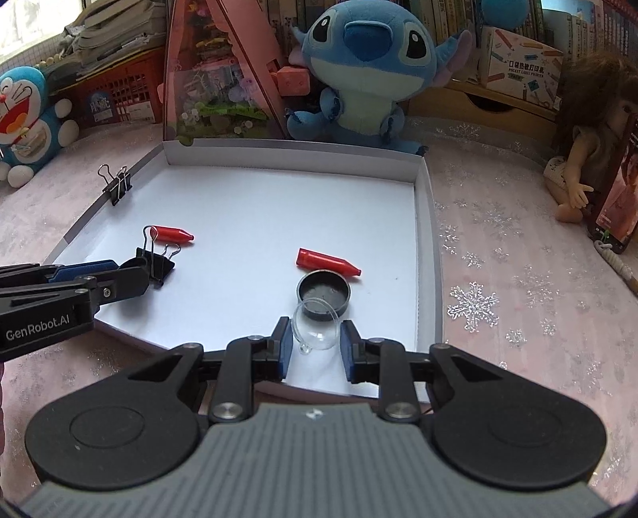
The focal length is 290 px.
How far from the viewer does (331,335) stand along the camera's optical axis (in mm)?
176

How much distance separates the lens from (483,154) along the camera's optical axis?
329 mm

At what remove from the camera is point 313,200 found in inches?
10.47

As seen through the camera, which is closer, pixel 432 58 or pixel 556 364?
pixel 556 364

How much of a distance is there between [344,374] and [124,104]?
568 millimetres

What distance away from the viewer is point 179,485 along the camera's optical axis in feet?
0.109

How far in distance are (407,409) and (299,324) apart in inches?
5.07

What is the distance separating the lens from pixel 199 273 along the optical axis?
21.0 cm

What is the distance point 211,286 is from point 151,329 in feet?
0.177

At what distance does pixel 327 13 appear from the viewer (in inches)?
9.43

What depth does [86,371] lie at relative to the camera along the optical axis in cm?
15.1

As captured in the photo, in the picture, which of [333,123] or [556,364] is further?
[333,123]

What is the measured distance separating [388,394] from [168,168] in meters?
0.348

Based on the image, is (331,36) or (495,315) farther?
(331,36)

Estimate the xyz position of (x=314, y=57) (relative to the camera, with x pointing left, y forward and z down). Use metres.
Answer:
(0.001, 0.268, -0.209)

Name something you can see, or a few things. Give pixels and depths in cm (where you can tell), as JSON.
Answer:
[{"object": "white tray", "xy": [423, 223], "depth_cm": 22.6}, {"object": "clear dome lid", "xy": [316, 325]}]

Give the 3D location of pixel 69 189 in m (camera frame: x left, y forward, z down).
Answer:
(0.356, 0.314, -0.093)

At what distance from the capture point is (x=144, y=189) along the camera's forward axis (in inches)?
11.36
